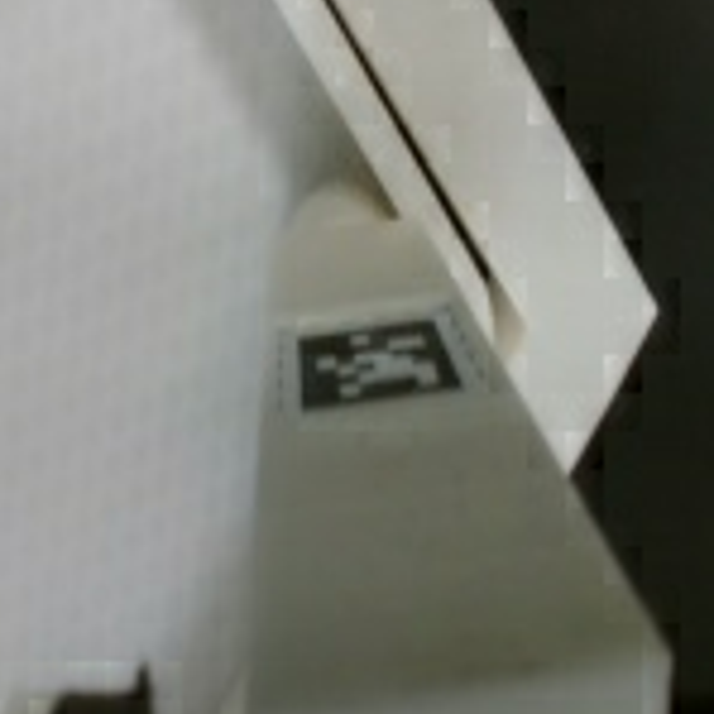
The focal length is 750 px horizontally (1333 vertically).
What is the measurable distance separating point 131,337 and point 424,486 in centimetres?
11.6

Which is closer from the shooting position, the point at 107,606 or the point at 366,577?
the point at 366,577

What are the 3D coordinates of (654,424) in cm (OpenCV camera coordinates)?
(7.5, 1.0, 19.3)

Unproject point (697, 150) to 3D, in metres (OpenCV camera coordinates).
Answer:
(0.082, -0.028, 0.184)

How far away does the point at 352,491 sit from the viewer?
0.078 m

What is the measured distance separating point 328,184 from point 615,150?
0.226ft

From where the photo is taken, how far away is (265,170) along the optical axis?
17.3 centimetres

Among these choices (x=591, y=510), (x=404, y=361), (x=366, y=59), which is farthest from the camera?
(x=591, y=510)

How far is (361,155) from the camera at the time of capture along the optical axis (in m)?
0.173

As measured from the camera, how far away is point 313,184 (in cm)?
17.5

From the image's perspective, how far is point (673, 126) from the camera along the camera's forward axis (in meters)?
0.182

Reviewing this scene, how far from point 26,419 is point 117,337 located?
2.4 centimetres

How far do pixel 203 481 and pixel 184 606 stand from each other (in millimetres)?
19

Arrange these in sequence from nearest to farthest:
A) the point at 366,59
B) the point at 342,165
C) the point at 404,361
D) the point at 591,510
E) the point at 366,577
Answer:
the point at 366,577 → the point at 404,361 → the point at 366,59 → the point at 342,165 → the point at 591,510

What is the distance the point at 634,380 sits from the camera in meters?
0.191

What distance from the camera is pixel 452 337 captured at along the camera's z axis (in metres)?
0.108

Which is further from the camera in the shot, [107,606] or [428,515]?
[107,606]

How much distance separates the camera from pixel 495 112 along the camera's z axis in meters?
0.150

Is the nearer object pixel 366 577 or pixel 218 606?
pixel 366 577

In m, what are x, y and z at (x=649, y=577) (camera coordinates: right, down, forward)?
(0.076, 0.032, 0.200)

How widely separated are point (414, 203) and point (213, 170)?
0.162 ft

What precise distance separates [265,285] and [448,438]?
99mm

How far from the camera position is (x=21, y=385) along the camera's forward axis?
175 millimetres
